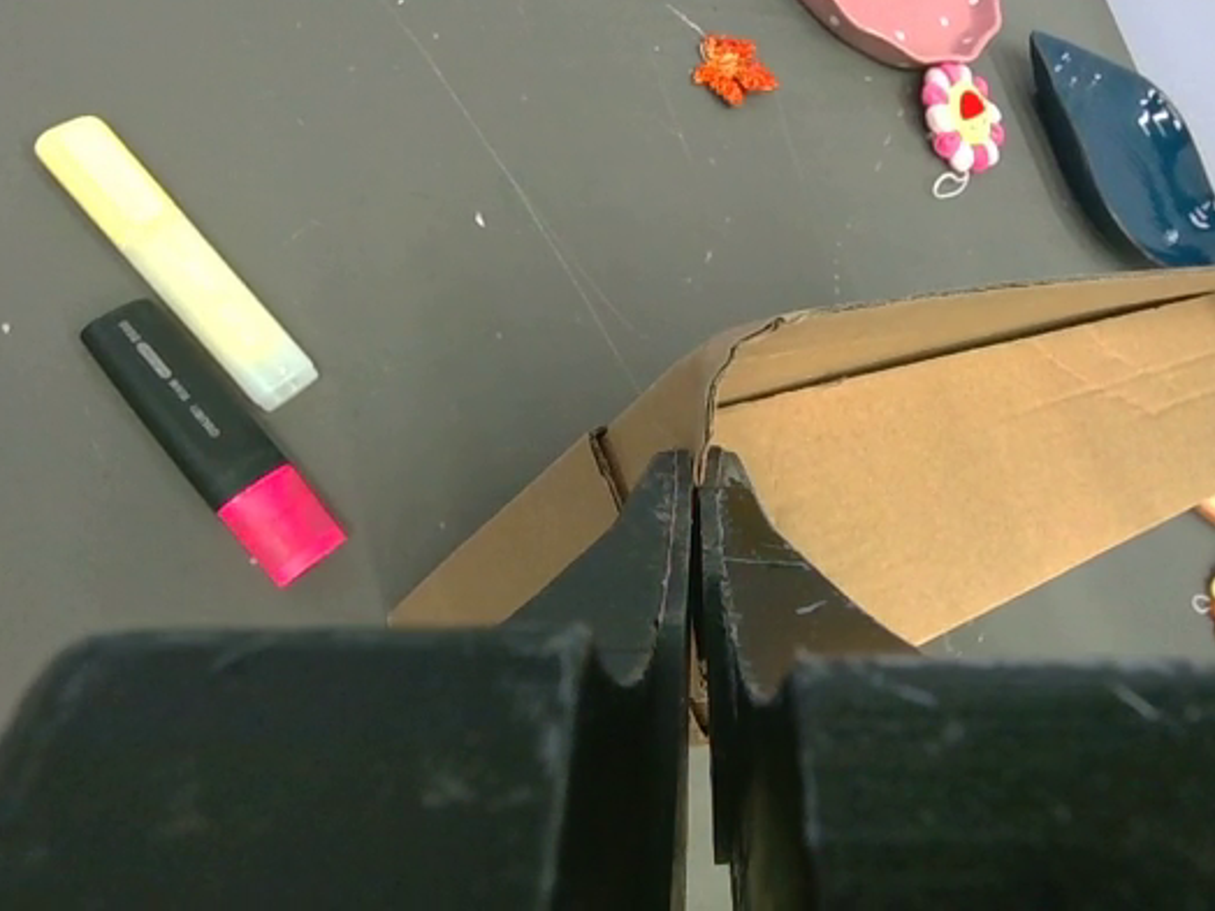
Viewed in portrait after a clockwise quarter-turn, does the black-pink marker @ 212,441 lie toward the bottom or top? top
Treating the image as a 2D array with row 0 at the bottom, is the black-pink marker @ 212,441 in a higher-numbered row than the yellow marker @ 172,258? no
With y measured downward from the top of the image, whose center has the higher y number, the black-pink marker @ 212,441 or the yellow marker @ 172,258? the black-pink marker
